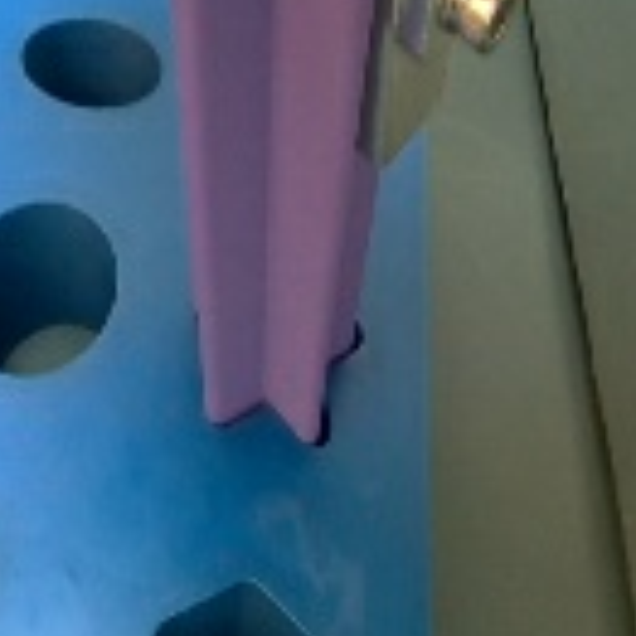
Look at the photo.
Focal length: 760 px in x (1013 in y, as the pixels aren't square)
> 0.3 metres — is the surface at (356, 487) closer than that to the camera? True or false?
True
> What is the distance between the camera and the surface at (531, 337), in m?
0.278 metres
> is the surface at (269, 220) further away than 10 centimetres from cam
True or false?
True
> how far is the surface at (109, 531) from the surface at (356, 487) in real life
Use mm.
59 millimetres
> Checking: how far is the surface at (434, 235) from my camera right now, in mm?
291 millimetres
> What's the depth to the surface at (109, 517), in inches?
7.0 inches
